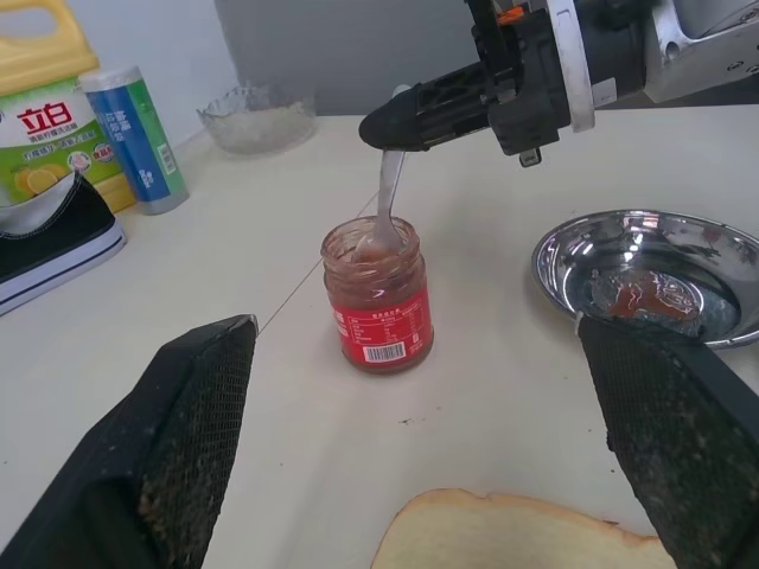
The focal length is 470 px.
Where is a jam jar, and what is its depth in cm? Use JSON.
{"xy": [377, 293], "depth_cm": 25.0}
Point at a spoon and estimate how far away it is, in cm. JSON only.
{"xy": [383, 242], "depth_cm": 26.8}
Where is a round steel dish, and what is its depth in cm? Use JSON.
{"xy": [676, 272], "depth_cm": 31.3}
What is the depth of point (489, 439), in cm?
24.3
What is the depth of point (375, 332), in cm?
26.5
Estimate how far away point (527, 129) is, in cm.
22.5
